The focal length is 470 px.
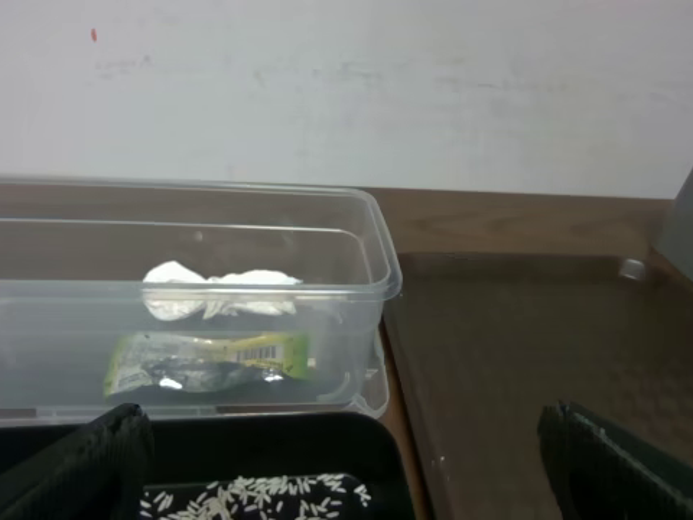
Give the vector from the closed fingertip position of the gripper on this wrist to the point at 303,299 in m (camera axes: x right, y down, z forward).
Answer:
(-0.022, -0.012, 0.160)

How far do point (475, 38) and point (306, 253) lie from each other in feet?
1.150

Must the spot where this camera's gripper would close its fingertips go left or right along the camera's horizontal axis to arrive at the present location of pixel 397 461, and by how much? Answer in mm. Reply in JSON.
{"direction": "right", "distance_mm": 27}

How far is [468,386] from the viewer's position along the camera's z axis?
12.82 inches

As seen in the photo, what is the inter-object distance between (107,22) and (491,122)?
1.501ft

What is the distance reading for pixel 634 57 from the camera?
564mm

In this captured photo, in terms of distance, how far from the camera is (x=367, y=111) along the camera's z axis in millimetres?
571

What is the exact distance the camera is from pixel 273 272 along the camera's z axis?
365 mm

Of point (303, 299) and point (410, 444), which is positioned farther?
point (410, 444)

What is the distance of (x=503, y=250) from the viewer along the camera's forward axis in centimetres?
50.3

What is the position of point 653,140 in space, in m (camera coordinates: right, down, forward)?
(0.407, -0.158, 0.620)

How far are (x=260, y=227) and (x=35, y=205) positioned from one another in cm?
16.3

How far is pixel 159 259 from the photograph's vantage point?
14.47 inches

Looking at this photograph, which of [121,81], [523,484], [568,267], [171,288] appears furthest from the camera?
[121,81]

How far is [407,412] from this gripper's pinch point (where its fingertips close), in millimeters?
218

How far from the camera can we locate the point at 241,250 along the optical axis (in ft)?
1.214

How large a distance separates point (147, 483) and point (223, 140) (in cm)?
42.5

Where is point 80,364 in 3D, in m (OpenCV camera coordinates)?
(-0.155, 0.061, 0.271)

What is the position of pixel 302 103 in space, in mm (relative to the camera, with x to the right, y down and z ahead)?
(-53, -187, 560)

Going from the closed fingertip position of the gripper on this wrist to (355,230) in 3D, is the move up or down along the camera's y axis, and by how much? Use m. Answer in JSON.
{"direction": "up", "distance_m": 0.056}

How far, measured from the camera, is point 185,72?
534 millimetres

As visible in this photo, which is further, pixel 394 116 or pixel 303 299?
pixel 394 116

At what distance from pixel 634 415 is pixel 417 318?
16.3 centimetres

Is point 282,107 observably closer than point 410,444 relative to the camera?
No

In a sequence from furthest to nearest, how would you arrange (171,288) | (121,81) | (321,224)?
(121,81) > (321,224) > (171,288)

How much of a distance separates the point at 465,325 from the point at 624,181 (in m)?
0.424

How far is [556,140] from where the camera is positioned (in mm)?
609
